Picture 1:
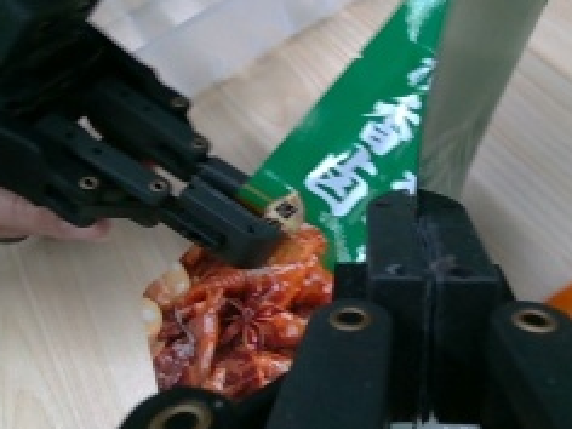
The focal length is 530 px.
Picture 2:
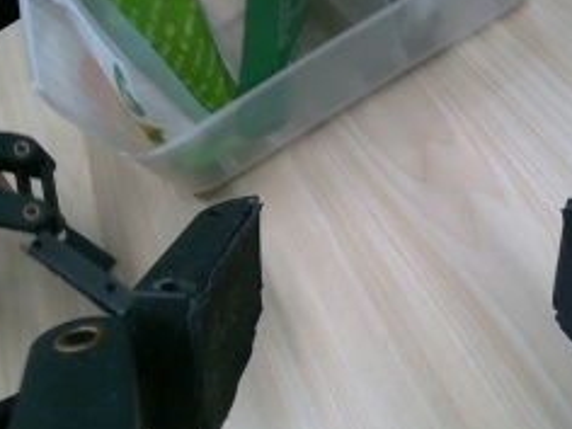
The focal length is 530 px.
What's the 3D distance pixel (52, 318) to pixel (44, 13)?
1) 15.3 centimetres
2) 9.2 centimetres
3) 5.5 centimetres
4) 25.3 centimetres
1
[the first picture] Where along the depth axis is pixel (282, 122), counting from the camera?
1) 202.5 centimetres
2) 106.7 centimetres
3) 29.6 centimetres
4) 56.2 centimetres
3
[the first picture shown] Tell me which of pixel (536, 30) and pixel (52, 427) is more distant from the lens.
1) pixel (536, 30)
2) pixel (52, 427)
1
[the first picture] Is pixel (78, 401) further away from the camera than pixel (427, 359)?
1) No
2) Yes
2
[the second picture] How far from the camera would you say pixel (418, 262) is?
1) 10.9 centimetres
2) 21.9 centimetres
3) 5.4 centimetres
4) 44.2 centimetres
2
